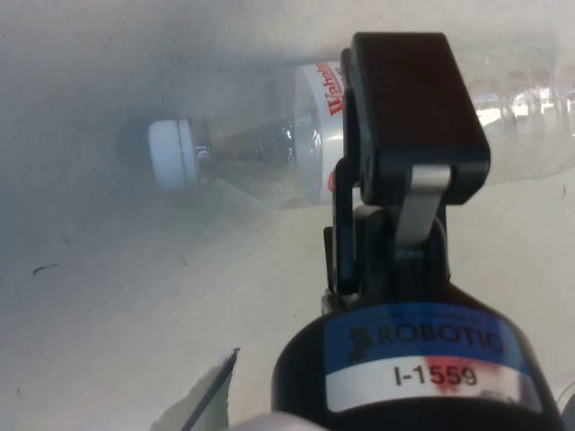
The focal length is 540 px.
(1) Looking at this photo, what's the depth of the point at x=86, y=258? I need it in inches. Round it.
Solution: The depth is 13 inches.
(2) Looking at this photo, what's the depth of the cap seen at x=171, y=153? I need it in inches. Round it.
Solution: The depth is 10 inches.
(3) Looking at this photo, what's the depth of the point at x=69, y=112? I need it in inches. Round it.
Solution: The depth is 10 inches.
(4) Looking at this photo, what's the depth of the point at x=269, y=151? I need it in inches. Round it.
Solution: The depth is 10 inches.
(5) Looking at this photo, what's the depth of the point at x=420, y=145? I need it in inches. Round it.
Solution: The depth is 5 inches.
(6) Looking at this photo, what's the depth of the point at x=129, y=167? I need it in inches. Round it.
Solution: The depth is 11 inches.
(7) distance from the point at x=69, y=112 to the point at x=147, y=231? I need it in inches. Round it.
Solution: Around 3 inches, point to point.
